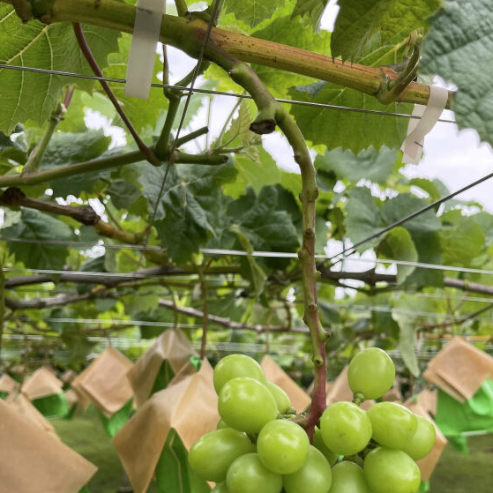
Prompt: I need the length of the grape stem at 308,208.
Response: Tip to tip, the grape stem at 308,208 measures about 7.7 in.

Prompt: I'm curious how wide the grape stem at 308,208 is.
Response: The grape stem at 308,208 measures 0.3 in across.

Prompt: Please report the distance between the lens and the grape stem at 308,208.
Response: The grape stem at 308,208 appears at a camera distance of 17.1 in.

